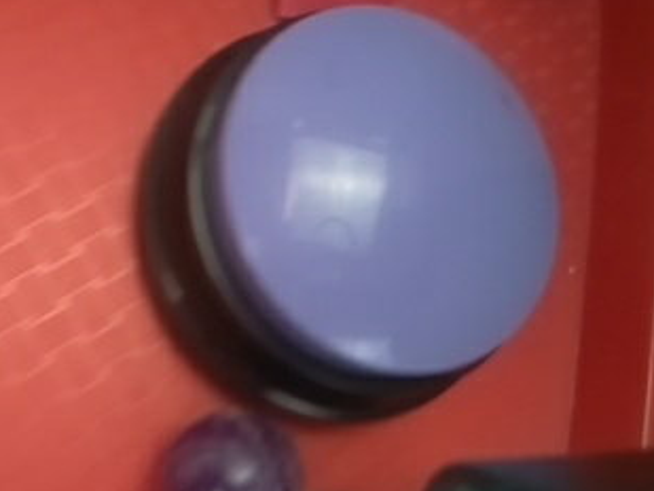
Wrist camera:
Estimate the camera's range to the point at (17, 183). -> Looks like 0.14 meters.
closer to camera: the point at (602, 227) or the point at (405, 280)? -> Looks like the point at (405, 280).
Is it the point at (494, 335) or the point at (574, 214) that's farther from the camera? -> The point at (574, 214) is more distant.
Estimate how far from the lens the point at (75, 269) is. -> Depth: 0.14 meters.
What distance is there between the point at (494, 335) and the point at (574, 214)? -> Close to 0.08 meters.
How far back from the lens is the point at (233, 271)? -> 0.13 meters, roughly.
